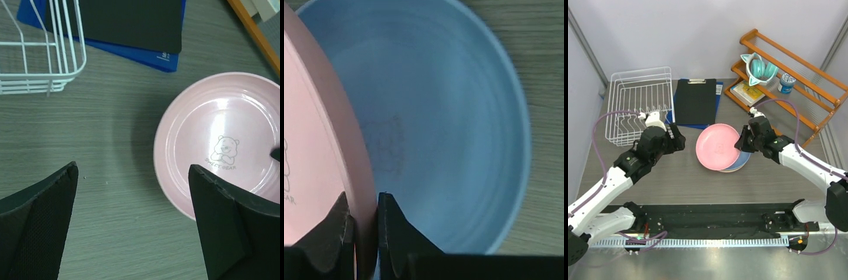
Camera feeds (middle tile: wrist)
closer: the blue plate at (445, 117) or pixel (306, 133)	pixel (306, 133)
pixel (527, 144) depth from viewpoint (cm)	18.3
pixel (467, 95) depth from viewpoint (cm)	20.5
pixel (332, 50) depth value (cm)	23.2
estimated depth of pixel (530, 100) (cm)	22.0
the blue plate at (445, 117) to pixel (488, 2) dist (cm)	7.6
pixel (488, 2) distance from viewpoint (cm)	22.0
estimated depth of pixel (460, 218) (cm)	20.9
